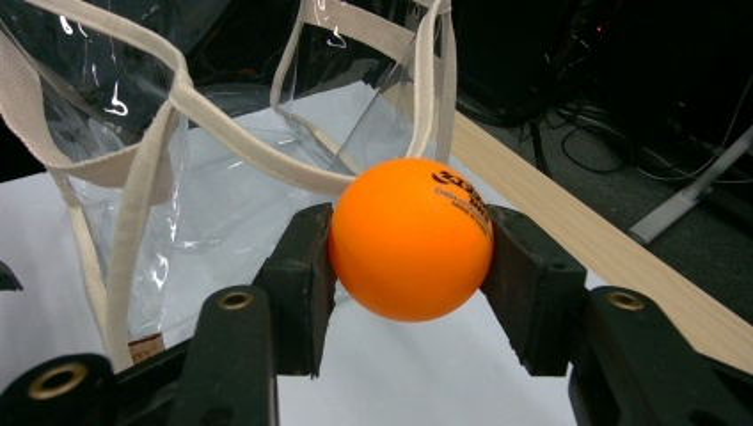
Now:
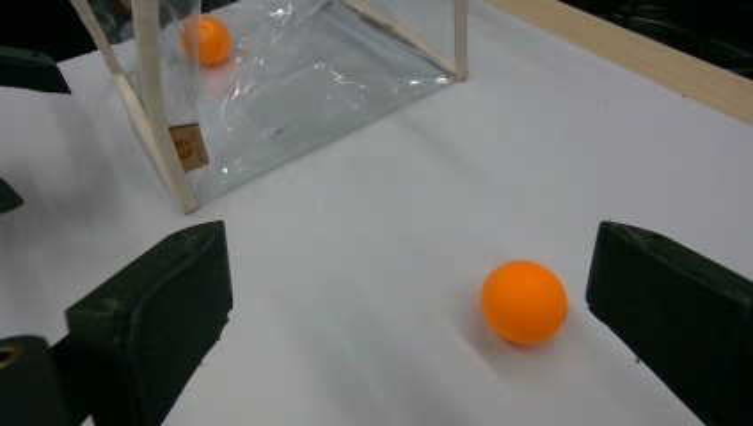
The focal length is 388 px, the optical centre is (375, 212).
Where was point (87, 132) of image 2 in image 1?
[30, 283]
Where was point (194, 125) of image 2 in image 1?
[157, 336]
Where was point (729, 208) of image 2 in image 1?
out of view
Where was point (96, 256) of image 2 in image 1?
out of view
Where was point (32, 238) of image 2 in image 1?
out of view
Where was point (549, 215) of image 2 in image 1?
out of view
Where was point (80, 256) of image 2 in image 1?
out of view
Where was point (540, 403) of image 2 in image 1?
out of view
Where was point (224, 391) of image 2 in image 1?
out of view
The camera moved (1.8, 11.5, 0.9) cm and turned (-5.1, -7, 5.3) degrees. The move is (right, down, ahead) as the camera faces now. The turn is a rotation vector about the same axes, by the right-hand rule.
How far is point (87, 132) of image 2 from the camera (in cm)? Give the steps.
Match in image 1: (30, 283)
Lens distortion: small
Without the rotation = (30, 283) rotated by (5.1, 7, -5.3) degrees = (116, 269)
Parallax in y = 269 − 132 = 137 px
Pixels from centre = 269 − 212 = 57 px
Depth = (focal length × move down − pixels from centre × move ahead) ÷ parallax = (388 × 11.5 − 57 × 0.9) ÷ 137 = (4462 − 51.3) ÷ 137 = 4410.7 ÷ 137 = 32.2 cm
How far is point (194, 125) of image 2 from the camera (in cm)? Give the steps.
Match in image 1: (157, 336)
Lens distortion: small
Without the rotation = (157, 336) rotated by (5.1, 7, -5.3) degrees = (230, 309)
Parallax in y = 309 − 125 = 184 px
Pixels from centre = 309 − 212 = 97 px
Depth = (focal length × move down − pixels from centre × move ahead) ÷ parallax = (388 × 11.5 − 97 × 0.9) ÷ 184 = (4462 − 87.3) ÷ 184 = 4374.7 ÷ 184 = 23.8 cm
